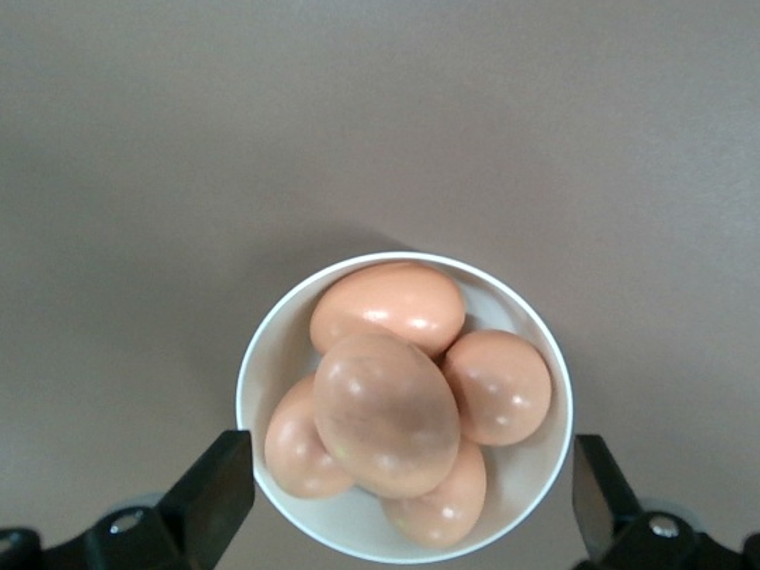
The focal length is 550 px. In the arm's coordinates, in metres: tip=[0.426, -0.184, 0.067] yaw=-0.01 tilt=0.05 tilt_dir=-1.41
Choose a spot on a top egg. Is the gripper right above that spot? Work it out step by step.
Top egg: pixel (384, 415)
Where the gripper would land: (417, 445)
Error right in the image ≈ -0.009 m
Error up in the image ≈ 0.011 m
Image right, in the arm's axes = (cos(yaw), sin(yaw)) = (cos(-0.01), sin(-0.01)) = (1.000, -0.010)
Image up, in the arm's axes = (-sin(yaw), cos(yaw)) = (0.010, 1.000)
Move = error right × image right + error up × image up = -0.009 × (1.000, -0.010) + 0.011 × (0.010, 1.000) = (-0.009, 0.011) m
Goal = tip + move = (0.426, -0.184) + (-0.009, 0.011) = (0.417, -0.173) m
Length of the move = √((-0.009)² + 0.011²) = 0.014 m
Lined up (within 0.02 m)? 0.014 < 0.02, so yes
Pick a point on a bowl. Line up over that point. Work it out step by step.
Bowl: pixel (268, 373)
Where the gripper would land: (417, 445)
Error right in the image ≈ -0.056 m
Error up in the image ≈ 0.007 m
Image right, in the arm's axes = (cos(yaw), sin(yaw)) = (cos(-0.01), sin(-0.01)) = (1.000, -0.010)
Image up, in the arm's axes = (-sin(yaw), cos(yaw)) = (0.010, 1.000)
Move = error right × image right + error up × image up = -0.056 × (1.000, -0.010) + 0.007 × (0.010, 1.000) = (-0.056, 0.008) m
Goal = tip + move = (0.426, -0.184) + (-0.056, 0.008) = (0.370, -0.176) m
Length of the move = √((-0.056)² + 0.008²) = 0.057 m
Lined up already (within 0.02 m)? 0.057 ≥ 0.02, so no
